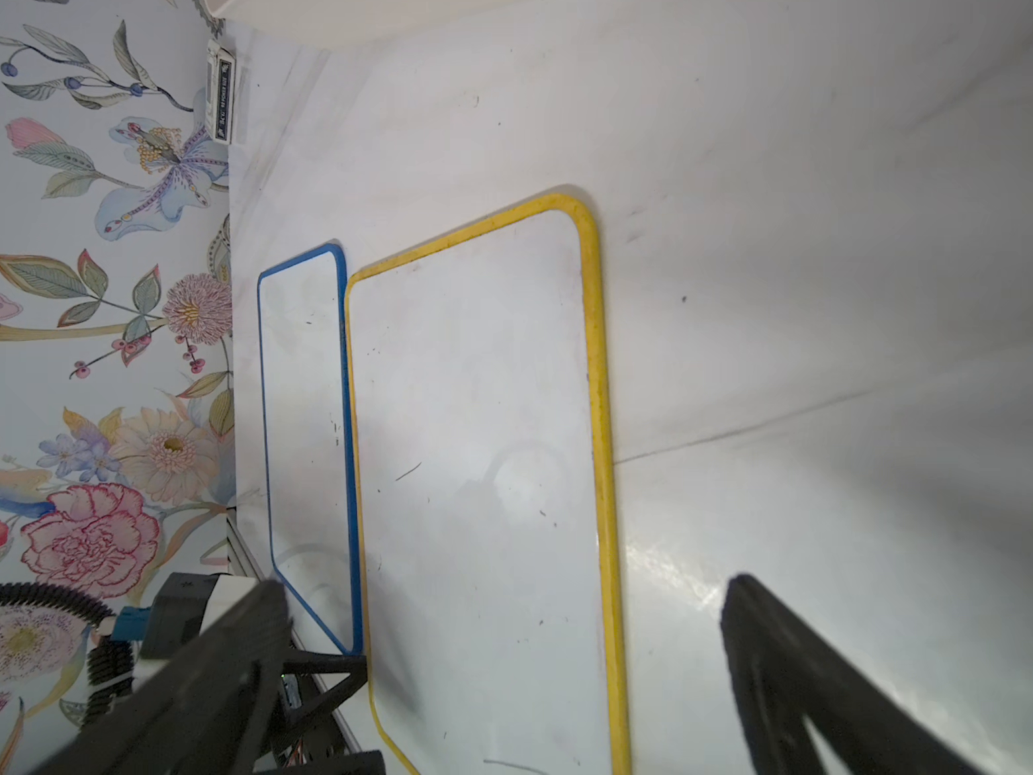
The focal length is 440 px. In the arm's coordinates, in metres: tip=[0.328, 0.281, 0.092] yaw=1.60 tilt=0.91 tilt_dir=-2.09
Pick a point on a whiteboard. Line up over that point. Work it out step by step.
Whiteboard: pixel (304, 285)
Where the gripper would land: (683, 520)
Offset right in the picture: about -0.339 m
Offset up in the picture: about 0.104 m
Picture right, in the arm's axes = (cos(yaw), sin(yaw)) = (cos(1.60), sin(1.60)) = (-0.029, 1.000)
Picture up, in the arm's axes = (-sin(yaw), cos(yaw)) = (-1.000, -0.029)
Move = offset right * picture right + offset up * picture up = -0.339 * (-0.029, 1.000) + 0.104 * (-1.000, -0.029) = (-0.094, -0.342) m
New position = tip + move = (0.328, 0.281) + (-0.094, -0.342) = (0.234, -0.061) m
Length of the move = sqrt((-0.094)^2 + (-0.342)^2) = 0.355 m
Already lined up (within 0.02 m)? 0.355 >= 0.02, so no
